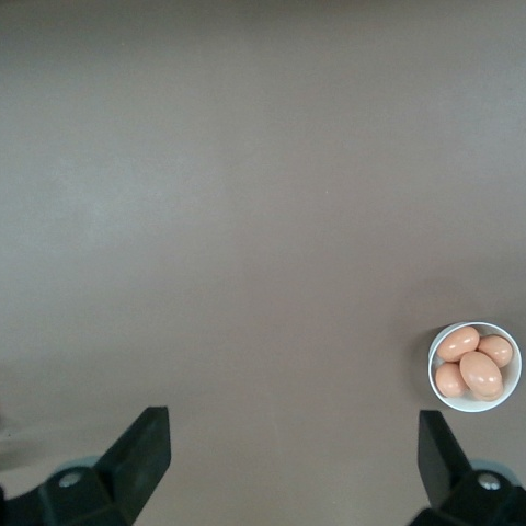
From this view, does the bowl @ 468,404 appear wider than 48 mm?
Yes

What 3D move in camera directions (left/right, up/down, forward/back) takes the egg @ 462,340 to the position of the bowl @ 468,404?
10 mm to the right / 85 mm down / 7 mm forward

